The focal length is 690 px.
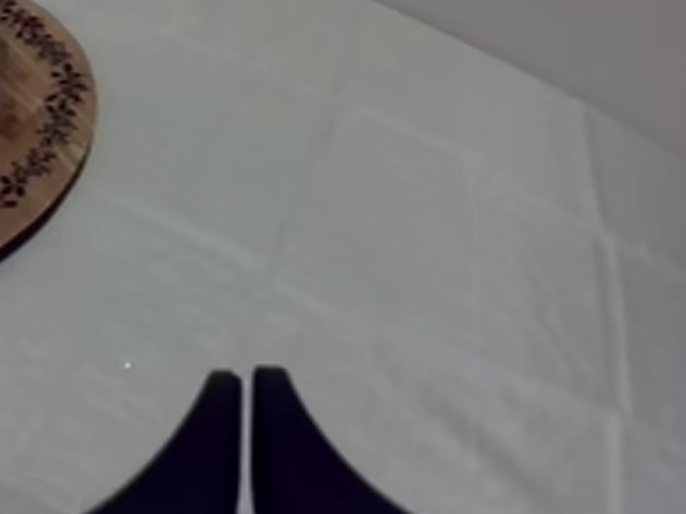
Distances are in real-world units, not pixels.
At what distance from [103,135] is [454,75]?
0.308 m

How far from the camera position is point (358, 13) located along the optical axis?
57.4cm

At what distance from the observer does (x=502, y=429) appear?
33.0 centimetres

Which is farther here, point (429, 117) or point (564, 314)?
point (429, 117)

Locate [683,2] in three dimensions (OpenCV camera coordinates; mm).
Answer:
(318, -228, 547)

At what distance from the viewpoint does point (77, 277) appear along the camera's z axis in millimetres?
305

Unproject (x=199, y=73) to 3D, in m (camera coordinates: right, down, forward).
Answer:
(-0.095, -0.123, 0.443)

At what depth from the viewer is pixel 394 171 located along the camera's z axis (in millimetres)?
443

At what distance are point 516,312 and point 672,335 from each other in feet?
0.436

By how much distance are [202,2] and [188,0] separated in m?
0.011

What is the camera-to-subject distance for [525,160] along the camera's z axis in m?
0.514

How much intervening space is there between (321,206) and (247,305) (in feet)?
0.300

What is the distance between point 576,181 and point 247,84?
264mm

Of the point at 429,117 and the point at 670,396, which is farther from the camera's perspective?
the point at 429,117

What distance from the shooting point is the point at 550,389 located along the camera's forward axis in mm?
360

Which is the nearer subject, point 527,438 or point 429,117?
point 527,438

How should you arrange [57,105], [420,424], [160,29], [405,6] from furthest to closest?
[405,6] → [160,29] → [57,105] → [420,424]

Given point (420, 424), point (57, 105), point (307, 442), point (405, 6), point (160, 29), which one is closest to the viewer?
point (307, 442)

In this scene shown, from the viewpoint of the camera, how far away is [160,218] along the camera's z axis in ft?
1.140

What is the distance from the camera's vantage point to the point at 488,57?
60.3cm

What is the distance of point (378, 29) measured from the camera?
0.565 metres

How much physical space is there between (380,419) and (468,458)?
0.154 ft

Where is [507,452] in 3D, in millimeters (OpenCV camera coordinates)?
(81, 95, 321)
